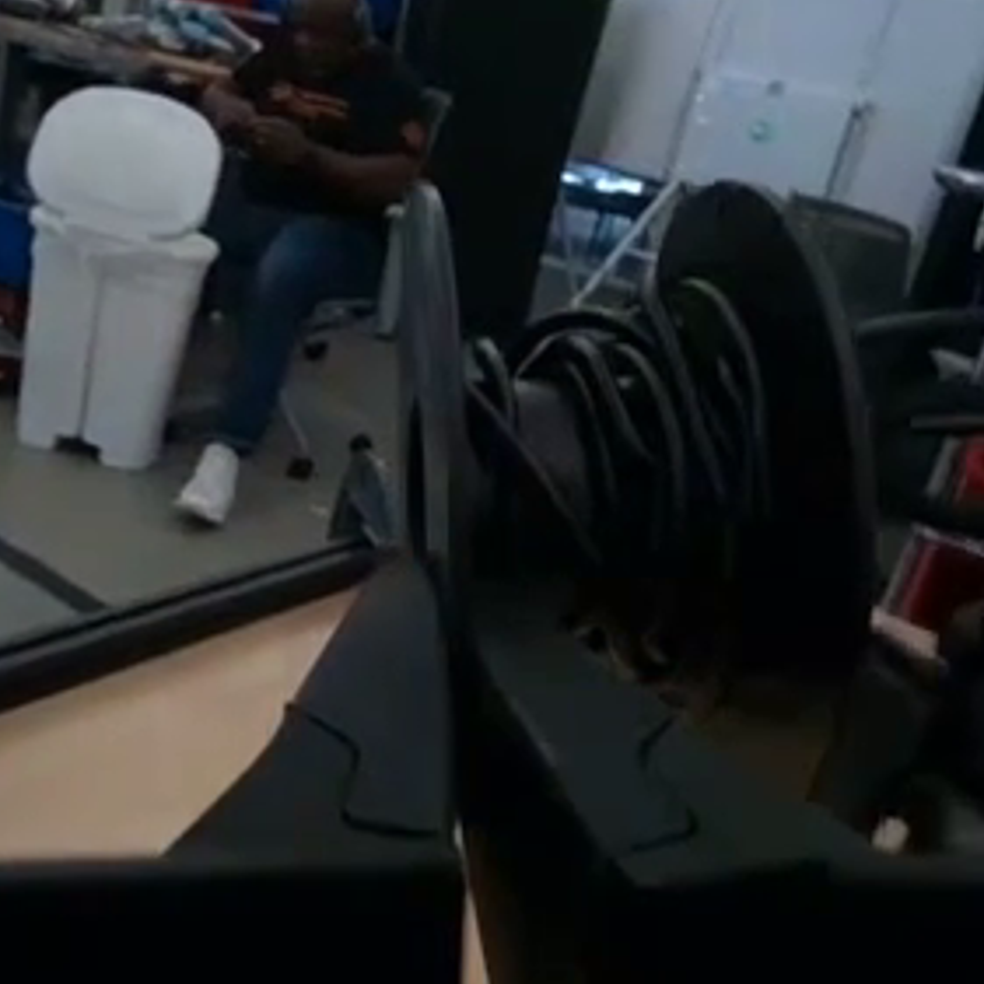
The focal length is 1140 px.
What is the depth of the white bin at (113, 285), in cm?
287.6
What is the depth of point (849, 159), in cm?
391.9
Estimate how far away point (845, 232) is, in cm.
319.9
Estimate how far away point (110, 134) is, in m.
2.645
